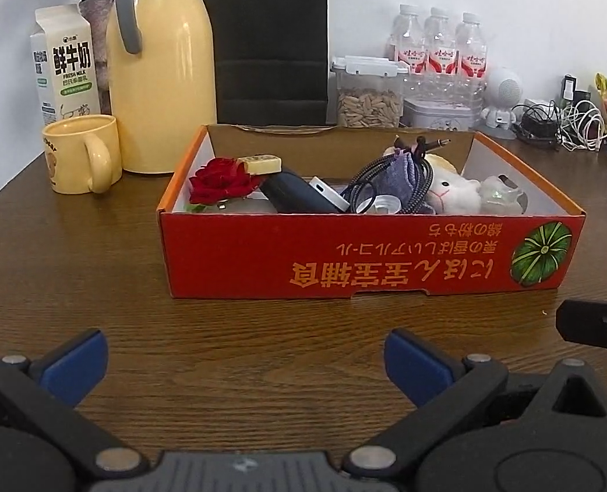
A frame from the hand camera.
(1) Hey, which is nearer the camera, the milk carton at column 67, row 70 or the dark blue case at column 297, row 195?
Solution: the dark blue case
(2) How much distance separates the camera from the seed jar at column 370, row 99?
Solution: 0.635 m
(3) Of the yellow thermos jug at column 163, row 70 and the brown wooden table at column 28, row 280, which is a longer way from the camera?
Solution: the yellow thermos jug
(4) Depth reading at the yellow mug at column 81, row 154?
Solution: 0.439 m
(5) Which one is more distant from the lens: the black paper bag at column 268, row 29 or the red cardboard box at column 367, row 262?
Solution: the black paper bag
